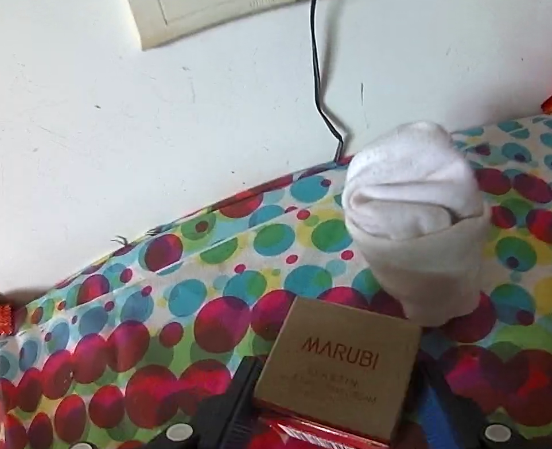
1. depth from camera for the spot at (x=258, y=245)
A. 0.127 m B. 0.047 m C. 0.208 m D. 0.077 m
C
2. Compare the depth of the spot at (x=399, y=241) and the spot at (x=322, y=180); which is closer to the camera?
A. the spot at (x=399, y=241) B. the spot at (x=322, y=180)
A
3. How far is the spot at (x=361, y=405) from me, looking through this camera?
A. 0.051 m B. 0.089 m
B
4. Of the two, the spot at (x=122, y=135) and the spot at (x=147, y=41), which is closest to the camera?
A. the spot at (x=122, y=135) B. the spot at (x=147, y=41)
B
5. Report the point-to-point distance between the spot at (x=361, y=405) and the spot at (x=322, y=180).
A. 0.165 m B. 0.044 m C. 0.069 m D. 0.107 m
A
6. How far is it from the spot at (x=147, y=247) over to the spot at (x=399, y=241)?
A. 0.112 m B. 0.172 m
B
7. For the log: distance between the spot at (x=147, y=41) and the spot at (x=258, y=245)?
A. 0.077 m B. 0.135 m
B
8. How far does the spot at (x=147, y=247) lie from the point of view of this shot?
A. 0.132 m B. 0.231 m C. 0.402 m
B
